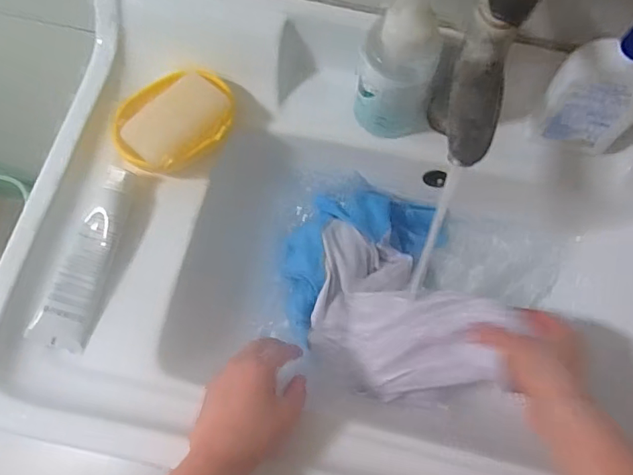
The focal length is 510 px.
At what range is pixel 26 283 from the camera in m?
0.479

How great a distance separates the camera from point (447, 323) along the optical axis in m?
0.510

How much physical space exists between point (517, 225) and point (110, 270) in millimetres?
466

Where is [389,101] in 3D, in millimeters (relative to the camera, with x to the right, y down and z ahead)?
(73, -135, 504)

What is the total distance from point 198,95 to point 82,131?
0.410ft

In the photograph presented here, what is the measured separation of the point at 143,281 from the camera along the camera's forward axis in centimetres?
51.1

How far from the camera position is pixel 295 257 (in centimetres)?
56.6

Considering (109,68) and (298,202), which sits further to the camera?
(298,202)

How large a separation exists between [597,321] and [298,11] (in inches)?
18.71

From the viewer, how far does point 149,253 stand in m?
0.519

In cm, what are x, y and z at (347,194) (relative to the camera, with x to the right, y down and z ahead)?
(3.7, -5.1, 60.9)

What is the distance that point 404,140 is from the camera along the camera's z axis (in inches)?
23.61

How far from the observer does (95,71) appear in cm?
53.7

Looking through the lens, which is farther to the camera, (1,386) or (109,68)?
(109,68)

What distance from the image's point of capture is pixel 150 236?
52.3 centimetres

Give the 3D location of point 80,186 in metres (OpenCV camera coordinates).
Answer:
(-0.239, -0.051, 0.513)

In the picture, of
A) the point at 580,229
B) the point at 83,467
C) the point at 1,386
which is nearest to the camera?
the point at 1,386

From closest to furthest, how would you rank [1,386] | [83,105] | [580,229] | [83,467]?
[1,386] < [83,105] < [580,229] < [83,467]

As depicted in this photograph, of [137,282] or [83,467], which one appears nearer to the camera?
[137,282]

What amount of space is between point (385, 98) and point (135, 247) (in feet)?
0.956

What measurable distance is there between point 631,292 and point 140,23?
60.1 cm

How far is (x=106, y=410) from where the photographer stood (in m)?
0.480

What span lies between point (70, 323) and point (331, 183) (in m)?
0.321
